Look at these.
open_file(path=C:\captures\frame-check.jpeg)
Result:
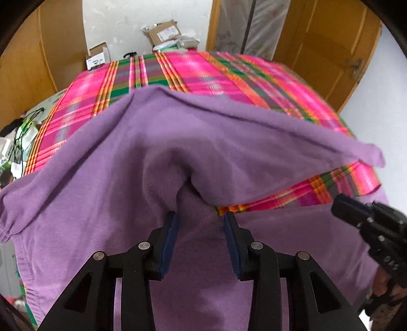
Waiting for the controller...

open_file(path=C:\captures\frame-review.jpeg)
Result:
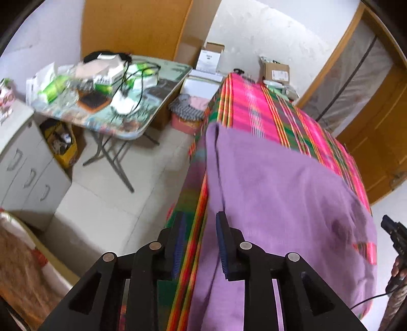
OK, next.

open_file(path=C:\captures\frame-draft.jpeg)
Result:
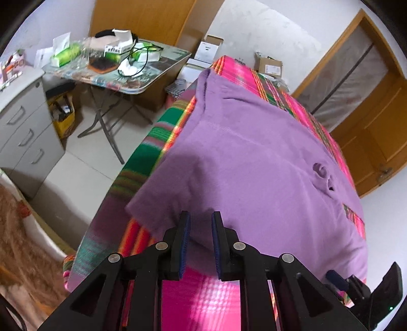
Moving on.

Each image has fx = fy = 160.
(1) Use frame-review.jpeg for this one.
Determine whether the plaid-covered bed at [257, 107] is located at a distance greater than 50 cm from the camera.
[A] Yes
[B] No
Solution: B
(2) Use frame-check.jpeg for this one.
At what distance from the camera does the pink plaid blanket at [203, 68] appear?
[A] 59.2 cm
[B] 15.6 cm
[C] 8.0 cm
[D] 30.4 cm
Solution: D
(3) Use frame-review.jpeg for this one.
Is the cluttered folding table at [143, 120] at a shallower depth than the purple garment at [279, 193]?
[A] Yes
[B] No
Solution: B
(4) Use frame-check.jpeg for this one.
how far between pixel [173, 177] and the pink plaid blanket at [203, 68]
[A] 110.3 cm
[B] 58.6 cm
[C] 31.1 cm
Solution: C
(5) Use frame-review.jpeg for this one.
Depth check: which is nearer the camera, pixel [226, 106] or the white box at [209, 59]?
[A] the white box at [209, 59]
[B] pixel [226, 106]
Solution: B
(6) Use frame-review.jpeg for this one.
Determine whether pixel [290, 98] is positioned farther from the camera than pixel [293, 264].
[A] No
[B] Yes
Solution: B
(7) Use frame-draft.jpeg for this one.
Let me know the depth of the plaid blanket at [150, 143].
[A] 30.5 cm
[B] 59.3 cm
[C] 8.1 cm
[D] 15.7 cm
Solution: D
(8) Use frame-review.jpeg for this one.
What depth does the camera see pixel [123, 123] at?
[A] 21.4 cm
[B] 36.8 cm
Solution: B
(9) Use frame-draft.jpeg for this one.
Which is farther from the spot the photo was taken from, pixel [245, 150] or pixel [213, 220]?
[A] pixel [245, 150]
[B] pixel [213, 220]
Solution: A
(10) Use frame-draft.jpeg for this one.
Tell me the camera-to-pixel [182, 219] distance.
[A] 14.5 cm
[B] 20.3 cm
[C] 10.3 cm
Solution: C
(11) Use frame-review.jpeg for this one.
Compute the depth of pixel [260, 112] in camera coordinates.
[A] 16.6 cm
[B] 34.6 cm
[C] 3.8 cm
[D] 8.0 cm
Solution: B
